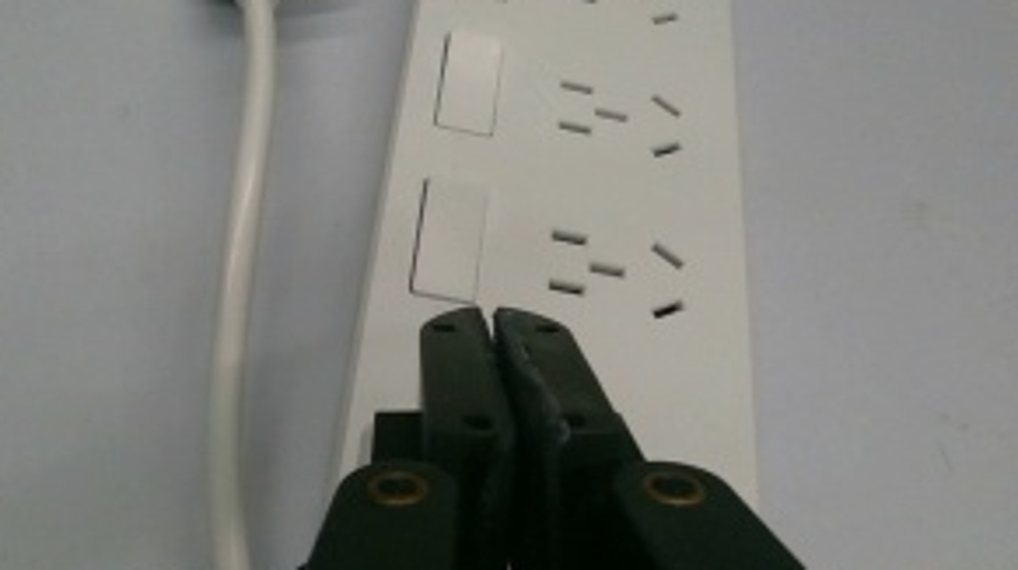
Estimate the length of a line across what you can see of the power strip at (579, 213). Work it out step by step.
Real span: about 8.5 cm
Endpoints: (382, 203), (738, 222)
Apparent span = sqrt((738 - 382)^2 + (222 - 203)^2) = 357 px
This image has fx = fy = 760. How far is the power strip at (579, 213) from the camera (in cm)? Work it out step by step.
Depth = focal length * real span / apparent span = 760 * 8.5 / 357 = 18.1 cm
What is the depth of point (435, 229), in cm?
16.5
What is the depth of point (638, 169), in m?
0.180
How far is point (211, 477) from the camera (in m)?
0.144
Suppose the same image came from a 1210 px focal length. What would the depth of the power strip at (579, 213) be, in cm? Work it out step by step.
Depth = focal length * real span / apparent span = 1210 * 8.5 / 357 = 28.8 cm
